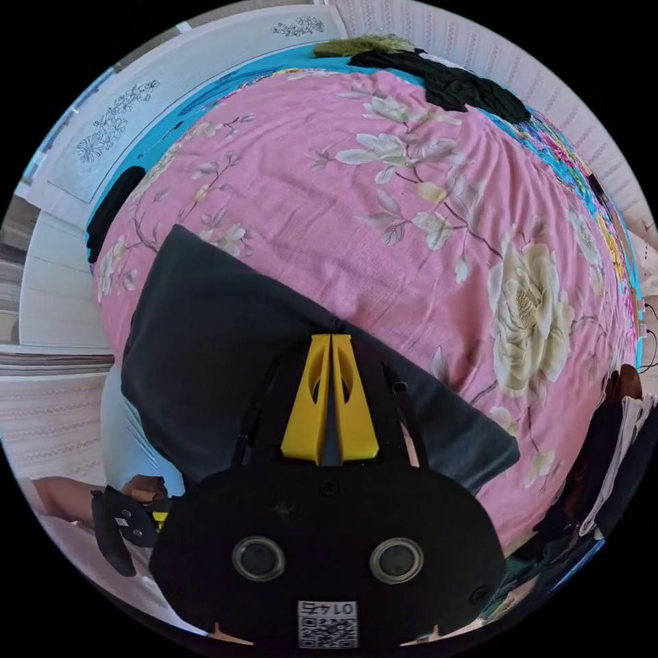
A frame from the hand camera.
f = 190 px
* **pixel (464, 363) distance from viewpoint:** 137 mm
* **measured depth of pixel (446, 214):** 145 mm
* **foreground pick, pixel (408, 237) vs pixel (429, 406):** pixel (429, 406)
